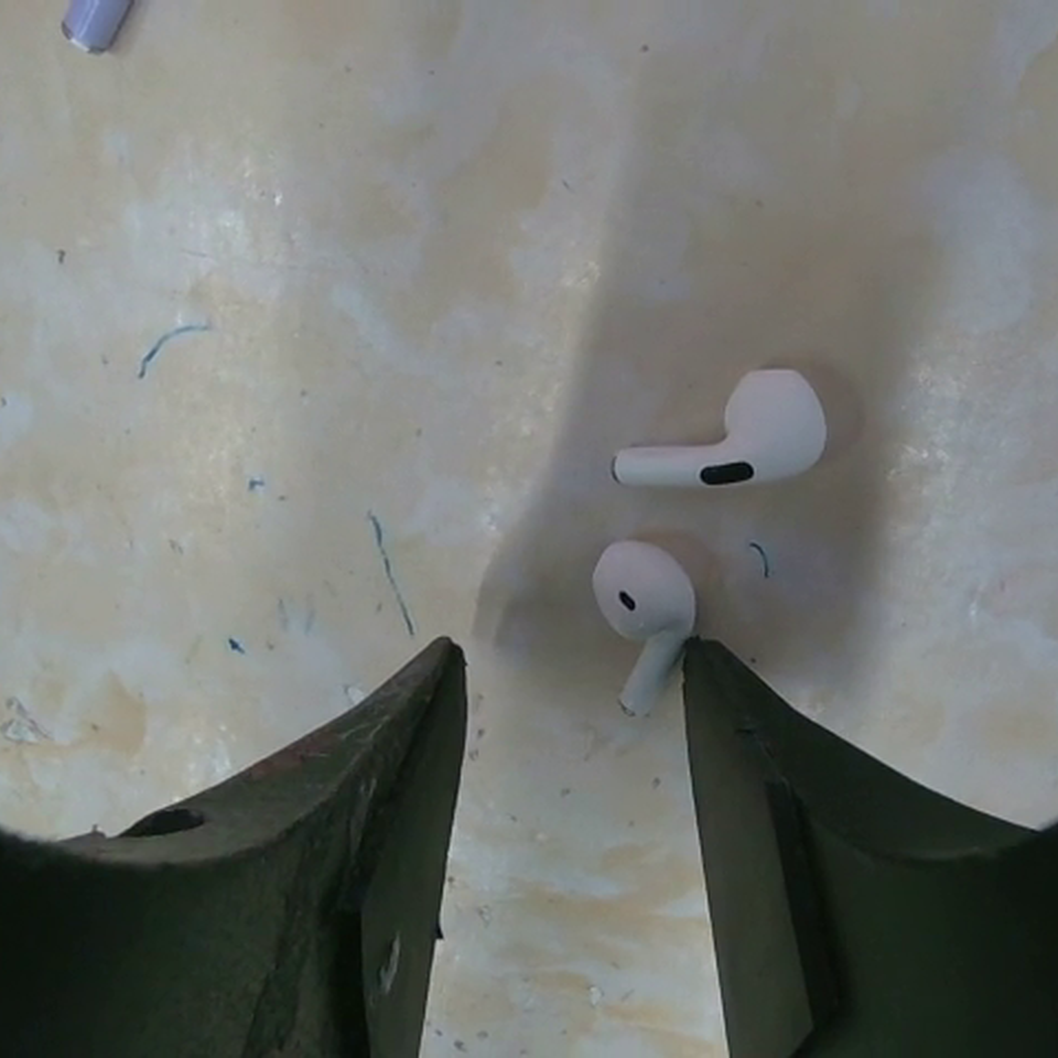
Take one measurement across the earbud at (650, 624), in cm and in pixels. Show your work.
Actual size ~ 1.4 cm
Endpoints: (617, 632), (694, 614)
Apparent size = sqrt((694 - 617)**2 + (632 - 614)**2) = 79 px
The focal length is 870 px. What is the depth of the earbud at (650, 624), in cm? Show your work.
Distance from the camera = focal length * actual size / apparent size = 870 * 1.4 / 79 = 15.4 cm
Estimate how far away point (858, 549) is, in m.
0.140
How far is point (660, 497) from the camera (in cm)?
14.2
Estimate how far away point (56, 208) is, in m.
0.143
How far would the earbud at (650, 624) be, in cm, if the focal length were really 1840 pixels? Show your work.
Distance from the camera = focal length * actual size / apparent size = 1840 * 1.4 / 79 = 32.6 cm
